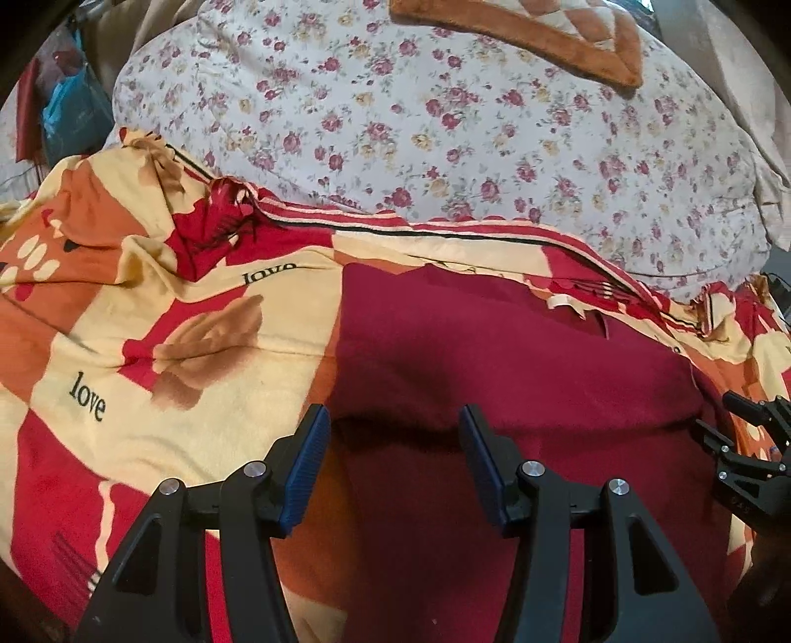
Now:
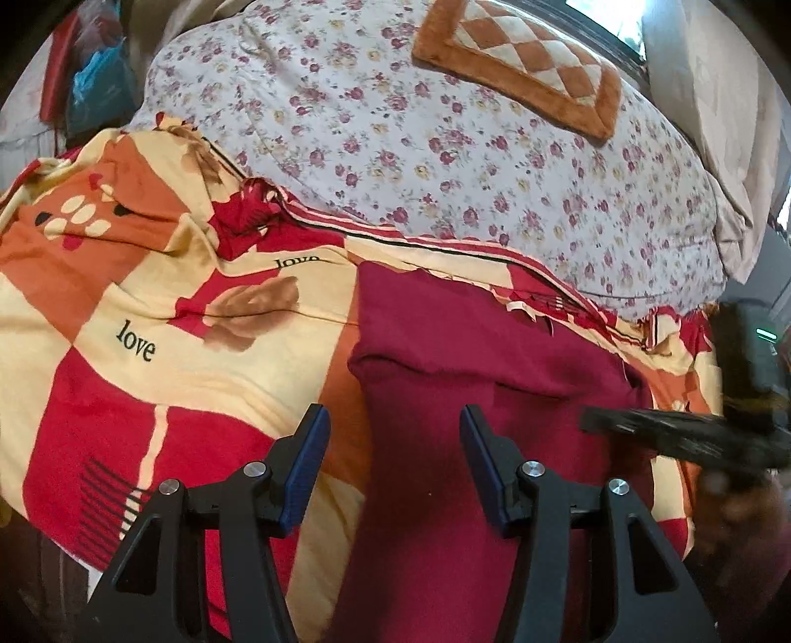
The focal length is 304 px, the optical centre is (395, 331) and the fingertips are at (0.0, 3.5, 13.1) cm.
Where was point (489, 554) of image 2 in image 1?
out of view
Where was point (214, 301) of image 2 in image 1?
[167, 339]
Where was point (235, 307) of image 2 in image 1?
[186, 347]
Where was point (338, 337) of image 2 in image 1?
[311, 380]
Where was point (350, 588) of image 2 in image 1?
out of view
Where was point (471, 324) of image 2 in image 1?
[499, 331]
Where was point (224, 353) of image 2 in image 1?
[171, 411]
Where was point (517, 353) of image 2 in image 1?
[557, 361]
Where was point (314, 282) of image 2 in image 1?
[285, 300]
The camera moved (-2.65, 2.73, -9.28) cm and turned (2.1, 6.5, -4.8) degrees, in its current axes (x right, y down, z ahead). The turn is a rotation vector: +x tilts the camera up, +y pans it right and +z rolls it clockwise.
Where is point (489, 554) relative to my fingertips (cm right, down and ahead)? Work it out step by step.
In image 1: out of view, so can't triangulate
Depth by eye: about 15.5 cm
Right of the camera: about 6.3 cm
Down from the camera: about 14.9 cm
Offset = (right, down, depth) - fingertips = (6.3, 14.9, 15.5) - (0.0, 3.5, 13.1) = (6.3, 11.4, 2.4) cm
Would the fingertips close on that exact spot? no
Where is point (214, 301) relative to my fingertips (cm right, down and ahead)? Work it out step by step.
In image 1: (167, 339)
Lens distortion: too large to triangulate
Depth by eye: about 27.5 cm
Right of the camera: about -18.8 cm
Down from the camera: about -3.1 cm
Offset = (right, down, depth) - fingertips = (-18.8, -3.1, 27.5) - (0.0, 3.5, 13.1) = (-18.8, -6.6, 14.4) cm
Would the fingertips close on that exact spot? no
